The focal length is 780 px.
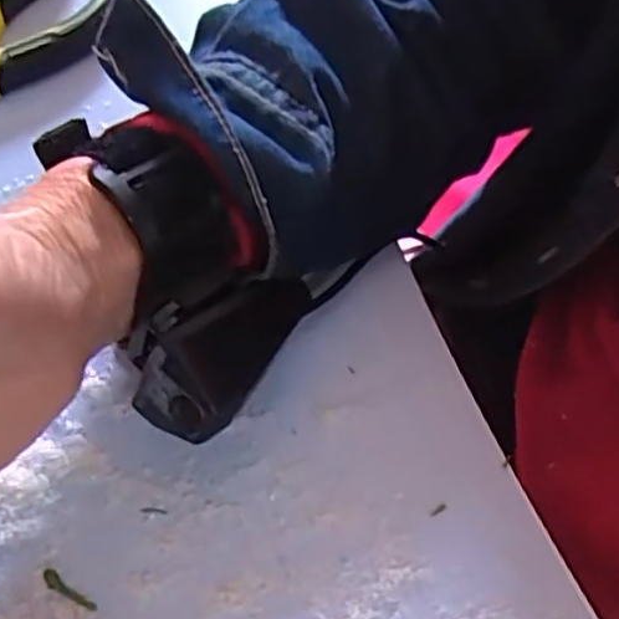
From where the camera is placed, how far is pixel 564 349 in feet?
1.165

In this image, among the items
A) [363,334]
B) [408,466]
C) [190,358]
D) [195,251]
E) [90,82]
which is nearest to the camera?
[190,358]

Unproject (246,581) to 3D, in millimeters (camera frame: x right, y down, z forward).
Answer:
(-20, 84, 234)

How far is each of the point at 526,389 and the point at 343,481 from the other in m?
0.137

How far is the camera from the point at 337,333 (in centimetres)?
28.7

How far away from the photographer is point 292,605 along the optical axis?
23.2 centimetres

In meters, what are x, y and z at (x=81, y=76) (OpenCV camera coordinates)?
(-0.105, -0.106, 0.356)

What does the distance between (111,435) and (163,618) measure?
0.064 meters

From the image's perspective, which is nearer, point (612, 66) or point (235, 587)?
point (235, 587)

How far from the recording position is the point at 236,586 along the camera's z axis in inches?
9.17

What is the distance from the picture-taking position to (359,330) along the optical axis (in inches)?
11.45

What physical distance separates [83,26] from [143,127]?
14.9 cm

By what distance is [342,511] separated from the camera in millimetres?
250

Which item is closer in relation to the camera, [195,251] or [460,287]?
[195,251]

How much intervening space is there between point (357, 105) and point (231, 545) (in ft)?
0.483

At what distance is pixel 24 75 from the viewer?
1.112 feet

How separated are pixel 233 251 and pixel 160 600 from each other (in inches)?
4.36

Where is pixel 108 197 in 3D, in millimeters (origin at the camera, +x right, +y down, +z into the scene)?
(-56, -31, 214)

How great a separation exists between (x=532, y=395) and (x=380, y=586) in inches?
5.83

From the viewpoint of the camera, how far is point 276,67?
0.251 meters

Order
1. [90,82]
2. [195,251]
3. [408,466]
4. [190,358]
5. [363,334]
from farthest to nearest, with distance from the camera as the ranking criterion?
[90,82] > [363,334] > [408,466] > [195,251] > [190,358]

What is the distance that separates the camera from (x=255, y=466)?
10.10 inches
